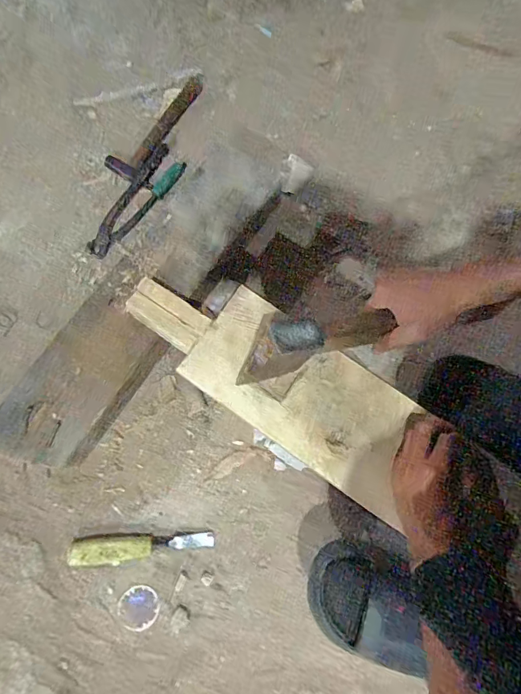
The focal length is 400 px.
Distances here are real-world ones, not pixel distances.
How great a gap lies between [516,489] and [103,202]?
0.688 meters

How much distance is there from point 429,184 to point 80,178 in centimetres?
58.9

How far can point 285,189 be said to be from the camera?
0.654 m

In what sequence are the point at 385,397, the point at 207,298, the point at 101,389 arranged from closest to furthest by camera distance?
the point at 385,397
the point at 101,389
the point at 207,298

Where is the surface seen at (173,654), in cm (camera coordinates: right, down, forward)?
(-11.5, 40.5, 53.3)

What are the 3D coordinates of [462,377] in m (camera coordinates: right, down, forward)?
(0.238, 0.036, 0.477)

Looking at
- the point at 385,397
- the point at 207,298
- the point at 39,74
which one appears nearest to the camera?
the point at 385,397

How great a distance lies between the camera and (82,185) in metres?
0.674

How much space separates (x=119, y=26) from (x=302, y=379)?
0.764m

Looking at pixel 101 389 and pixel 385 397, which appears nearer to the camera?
pixel 385 397

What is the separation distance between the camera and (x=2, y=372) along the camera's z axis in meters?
0.596

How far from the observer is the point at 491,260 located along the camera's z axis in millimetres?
657

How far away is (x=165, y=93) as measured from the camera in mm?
719

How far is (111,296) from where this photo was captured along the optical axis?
54.9 cm

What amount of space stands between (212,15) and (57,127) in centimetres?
37.1

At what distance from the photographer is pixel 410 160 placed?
691mm

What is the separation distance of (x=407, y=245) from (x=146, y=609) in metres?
0.665

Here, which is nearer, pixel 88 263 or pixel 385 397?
pixel 385 397

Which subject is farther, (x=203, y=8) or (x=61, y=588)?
(x=203, y=8)

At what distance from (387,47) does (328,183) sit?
37.8 centimetres

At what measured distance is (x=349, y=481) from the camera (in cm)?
46.2

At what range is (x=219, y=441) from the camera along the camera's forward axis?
1.920ft

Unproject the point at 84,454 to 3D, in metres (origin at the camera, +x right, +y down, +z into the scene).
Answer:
(-0.250, 0.154, 0.575)
